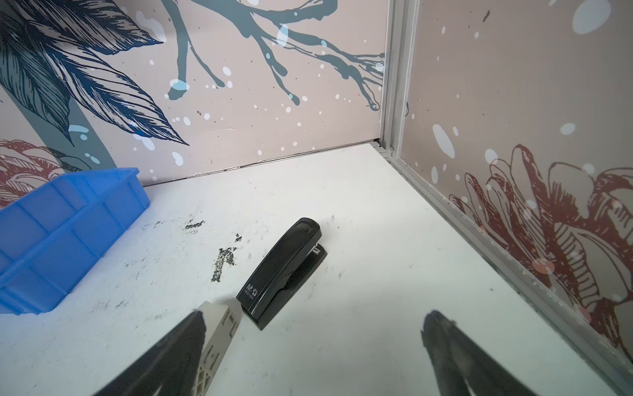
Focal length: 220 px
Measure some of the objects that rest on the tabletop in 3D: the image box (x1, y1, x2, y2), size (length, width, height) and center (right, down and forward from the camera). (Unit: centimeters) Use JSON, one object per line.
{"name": "black stapler", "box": [236, 218, 327, 330], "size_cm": [9.9, 2.6, 4.8], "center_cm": [-3.0, 6.8, 22.2]}

